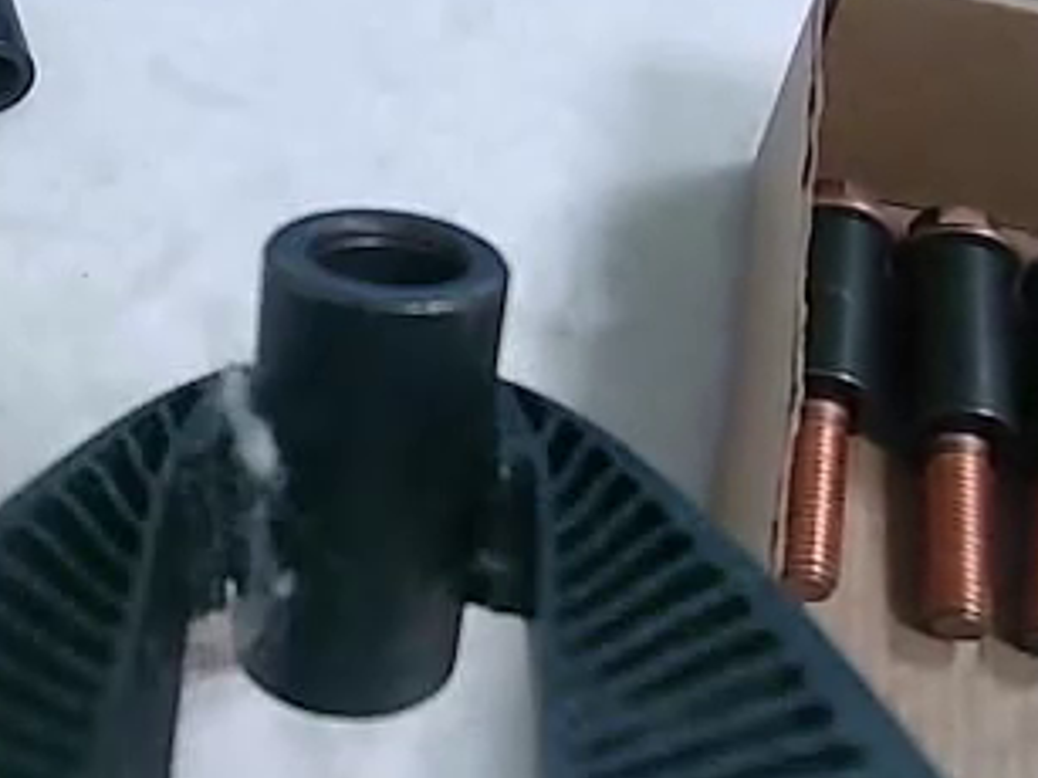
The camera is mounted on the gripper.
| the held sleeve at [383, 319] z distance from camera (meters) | 0.120 |
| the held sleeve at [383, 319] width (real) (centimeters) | 2.2 |
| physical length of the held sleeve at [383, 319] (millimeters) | 44 |
